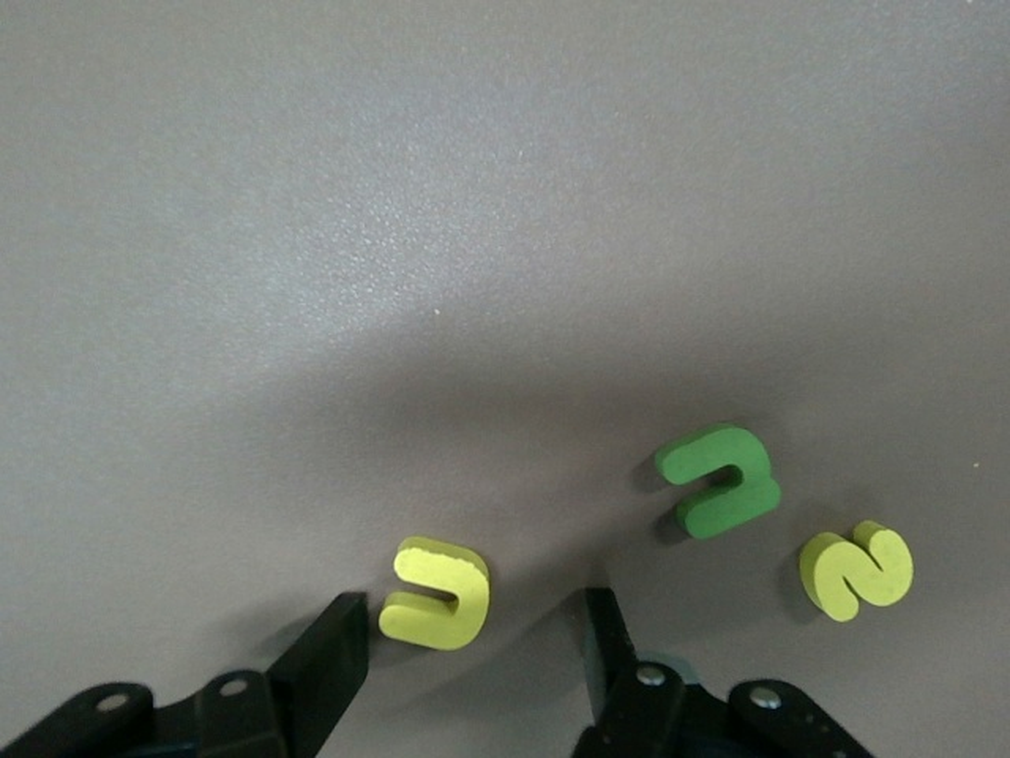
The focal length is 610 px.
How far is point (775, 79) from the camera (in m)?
0.14
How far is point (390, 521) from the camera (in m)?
0.15
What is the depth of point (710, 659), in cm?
15.4
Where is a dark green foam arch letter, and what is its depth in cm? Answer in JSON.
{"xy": [723, 446], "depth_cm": 14.3}
